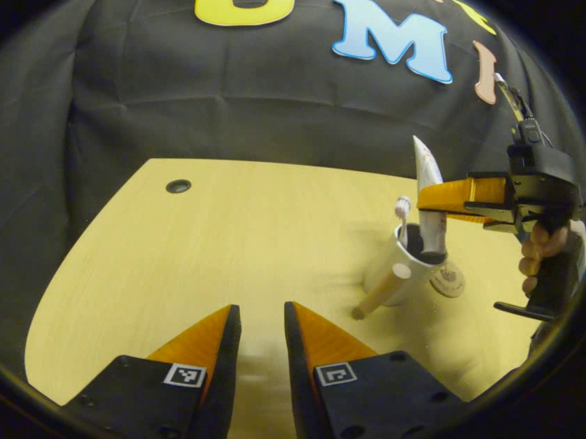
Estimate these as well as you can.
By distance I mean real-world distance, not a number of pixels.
Question: Compute the norm of the vector from pixel (x=370, y=207) to pixel (x=171, y=245). A rough figure will do.
Answer: 49cm.

Question: Tell me the distance from the camera to pixel (x=132, y=209). A rough figure will do.
Answer: 43cm.

Question: Camera-to-pixel (x=325, y=48) range? A rough figure will do.
Answer: 50cm.

Question: What's the z-distance of pixel (x=165, y=256) from the camera? A rough figure will do.
Answer: 35cm.

